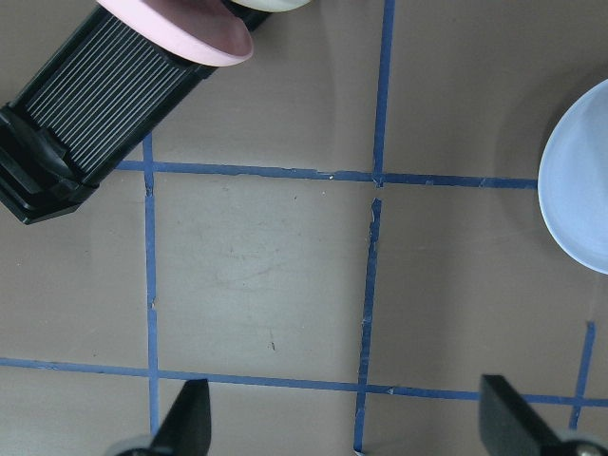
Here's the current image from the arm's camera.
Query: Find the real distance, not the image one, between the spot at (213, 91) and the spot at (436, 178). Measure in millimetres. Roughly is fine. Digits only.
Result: 244
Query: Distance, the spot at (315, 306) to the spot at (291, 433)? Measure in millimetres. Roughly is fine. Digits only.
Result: 162
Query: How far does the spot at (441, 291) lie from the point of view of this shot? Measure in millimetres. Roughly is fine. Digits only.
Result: 476
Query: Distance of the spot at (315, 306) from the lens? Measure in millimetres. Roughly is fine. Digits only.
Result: 487
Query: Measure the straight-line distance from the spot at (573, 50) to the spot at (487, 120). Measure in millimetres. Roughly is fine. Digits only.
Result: 100
